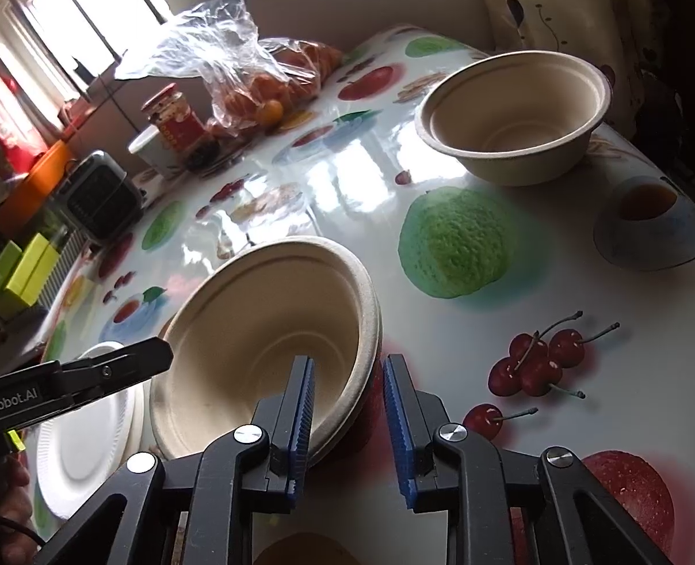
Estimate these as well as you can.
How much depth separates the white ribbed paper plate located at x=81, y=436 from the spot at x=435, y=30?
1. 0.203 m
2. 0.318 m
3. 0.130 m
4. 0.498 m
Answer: 2.
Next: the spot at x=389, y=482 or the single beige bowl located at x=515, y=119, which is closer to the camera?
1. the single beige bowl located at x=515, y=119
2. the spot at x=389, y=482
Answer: 2.
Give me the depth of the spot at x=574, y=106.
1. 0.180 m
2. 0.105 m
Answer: 1.
